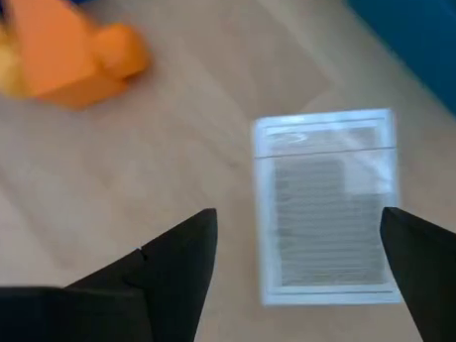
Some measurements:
**Question:** How far does the camera sit from the small white printed packet (centimeters)?
**Answer:** 16.9cm

**Question:** Edge to edge, how wide is the small white printed packet (centimeters)?
**Answer:** 7.3cm

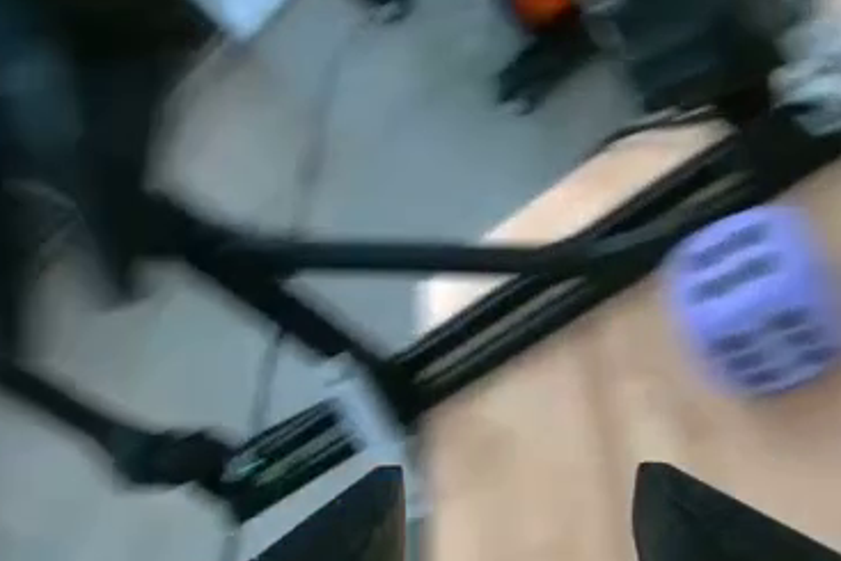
**Question:** How far does the camera sit from the purple die (centimeters)?
**Answer:** 39.2cm

**Question:** Edge to edge, how wide is the purple die (centimeters)?
**Answer:** 8.5cm

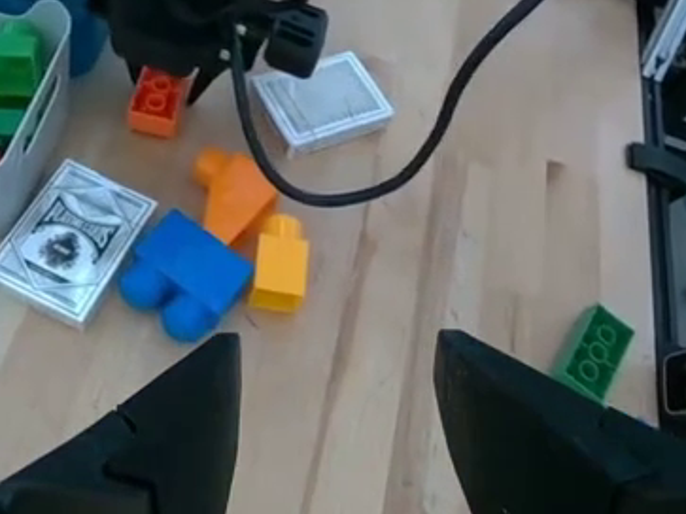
**Question:** How far does the camera sit from the yellow brick at pixel 280,263 (centimeters)?
**Answer:** 37.4cm

**Question:** Edge to edge, how wide is the yellow brick at pixel 280,263 (centimeters)?
**Answer:** 3.2cm

